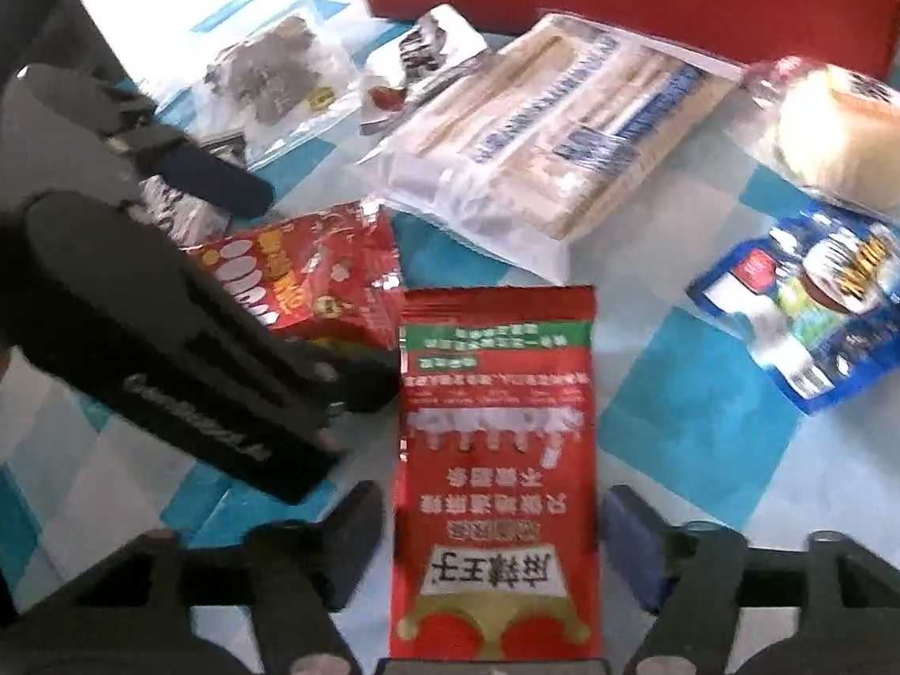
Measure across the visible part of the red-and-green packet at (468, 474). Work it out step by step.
Real size ≈ 5.1 cm
Edges: (395, 474), (596, 474)
Size in pixels = 596 - 395 = 201 px
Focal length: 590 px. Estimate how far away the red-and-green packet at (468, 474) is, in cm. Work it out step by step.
Distance from the camera = focal length * real size / size in pixels = 590 * 5.1 / 201 = 15.0 cm
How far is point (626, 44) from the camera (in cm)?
22.7
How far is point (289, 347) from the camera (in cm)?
13.7
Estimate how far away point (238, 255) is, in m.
0.205
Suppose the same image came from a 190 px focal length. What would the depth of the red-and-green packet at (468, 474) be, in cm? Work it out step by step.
Distance from the camera = focal length * real size / size in pixels = 190 * 5.1 / 201 = 4.8 cm
